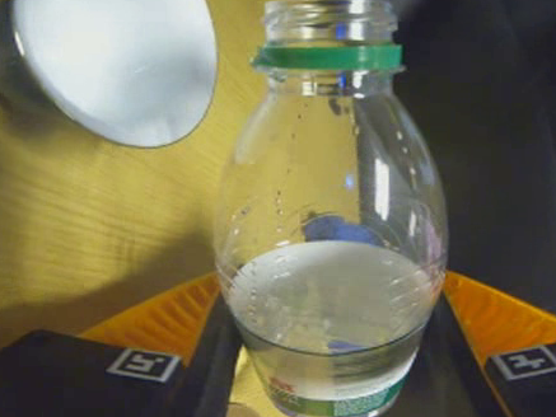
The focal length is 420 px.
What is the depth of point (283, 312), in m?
0.098
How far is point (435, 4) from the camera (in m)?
0.651
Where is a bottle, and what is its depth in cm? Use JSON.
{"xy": [331, 210], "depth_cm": 9.3}
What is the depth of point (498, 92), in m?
0.614
